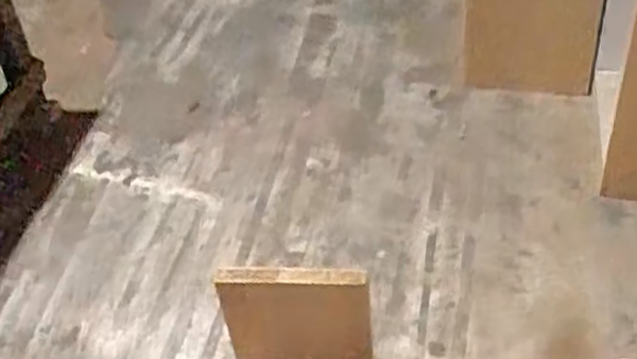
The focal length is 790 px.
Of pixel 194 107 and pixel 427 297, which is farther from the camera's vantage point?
pixel 194 107

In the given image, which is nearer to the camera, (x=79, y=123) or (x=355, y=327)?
(x=355, y=327)

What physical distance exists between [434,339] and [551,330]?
0.818 feet

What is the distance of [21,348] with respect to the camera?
1.762m

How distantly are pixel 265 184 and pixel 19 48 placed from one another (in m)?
0.838

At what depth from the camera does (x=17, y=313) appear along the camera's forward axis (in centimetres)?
180.7

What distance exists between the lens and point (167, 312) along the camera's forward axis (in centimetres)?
180.7

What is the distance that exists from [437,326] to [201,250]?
0.584m

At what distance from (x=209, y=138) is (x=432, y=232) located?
0.652 meters

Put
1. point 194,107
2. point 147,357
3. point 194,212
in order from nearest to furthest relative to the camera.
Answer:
point 147,357 → point 194,212 → point 194,107

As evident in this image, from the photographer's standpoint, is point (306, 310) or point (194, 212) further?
point (194, 212)

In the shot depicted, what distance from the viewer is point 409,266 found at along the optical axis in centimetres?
178.1

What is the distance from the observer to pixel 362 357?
693 mm

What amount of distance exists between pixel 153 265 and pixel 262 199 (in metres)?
0.300

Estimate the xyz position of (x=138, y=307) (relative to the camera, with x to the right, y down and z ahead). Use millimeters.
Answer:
(-393, 285, 1815)

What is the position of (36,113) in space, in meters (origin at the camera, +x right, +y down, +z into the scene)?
(-0.743, -0.176, 2.235)

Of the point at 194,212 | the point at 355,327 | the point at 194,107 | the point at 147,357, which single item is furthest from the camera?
the point at 194,107

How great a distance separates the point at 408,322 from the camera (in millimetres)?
1862

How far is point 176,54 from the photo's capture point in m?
2.196

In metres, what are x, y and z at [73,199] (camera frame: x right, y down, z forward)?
(-0.594, 0.050, 2.042)

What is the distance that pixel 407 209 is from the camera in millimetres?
1871

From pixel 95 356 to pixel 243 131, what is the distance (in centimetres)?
66.9

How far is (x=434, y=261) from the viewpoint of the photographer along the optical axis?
5.769ft
